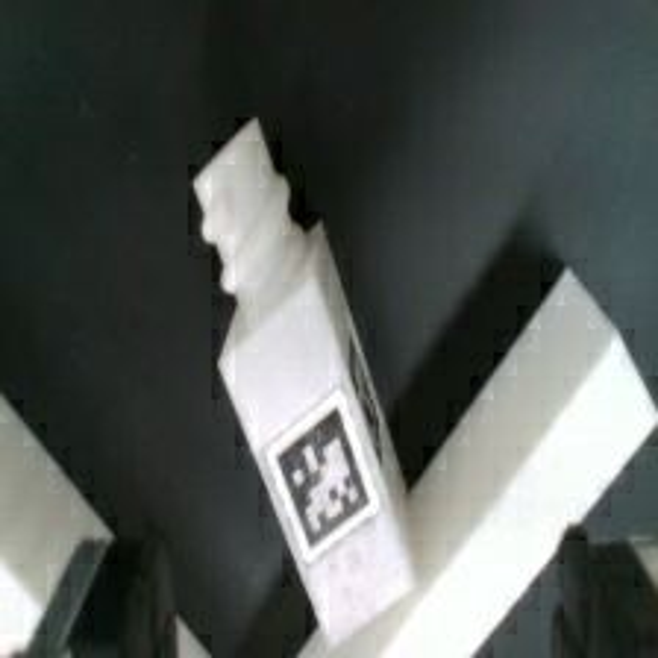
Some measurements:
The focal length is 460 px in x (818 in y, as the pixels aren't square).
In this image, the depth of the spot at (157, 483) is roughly 16.5 centimeters.
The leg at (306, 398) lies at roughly 12.5 centimeters from the camera.
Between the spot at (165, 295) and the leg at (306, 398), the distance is 5.6 centimeters.
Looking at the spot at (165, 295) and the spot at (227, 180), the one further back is the spot at (165, 295).
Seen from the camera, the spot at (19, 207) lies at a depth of 14.4 centimeters.
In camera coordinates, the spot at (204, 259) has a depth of 14.7 centimeters.
